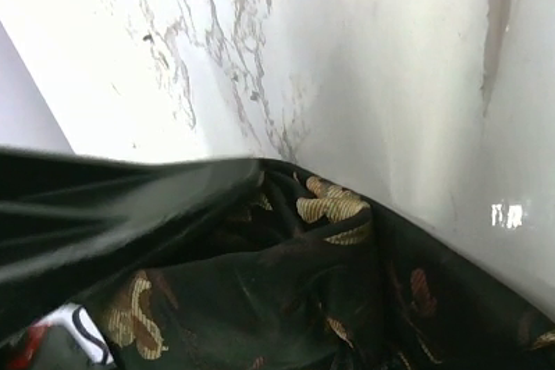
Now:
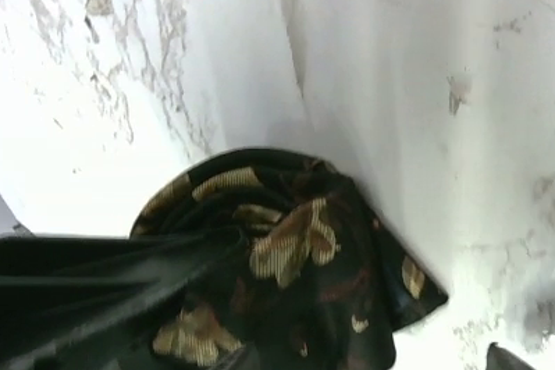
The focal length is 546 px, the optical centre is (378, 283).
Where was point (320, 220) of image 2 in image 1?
moved
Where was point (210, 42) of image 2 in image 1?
out of view
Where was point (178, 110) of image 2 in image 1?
[254, 98]
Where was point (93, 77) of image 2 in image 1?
[148, 37]
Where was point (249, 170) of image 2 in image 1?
moved
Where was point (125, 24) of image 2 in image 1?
out of view
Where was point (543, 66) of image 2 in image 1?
out of view
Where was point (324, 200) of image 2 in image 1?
moved
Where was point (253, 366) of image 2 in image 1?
on the gripper
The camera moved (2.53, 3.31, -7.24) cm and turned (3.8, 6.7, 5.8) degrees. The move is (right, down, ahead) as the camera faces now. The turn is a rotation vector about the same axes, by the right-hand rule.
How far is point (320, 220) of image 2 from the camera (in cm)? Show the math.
Match in image 1: it moved, so can't triangulate
Depth by eye ≈ 15.1 cm
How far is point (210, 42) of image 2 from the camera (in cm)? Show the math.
Match in image 1: out of view, so can't triangulate
Depth by eye ≈ 17.3 cm
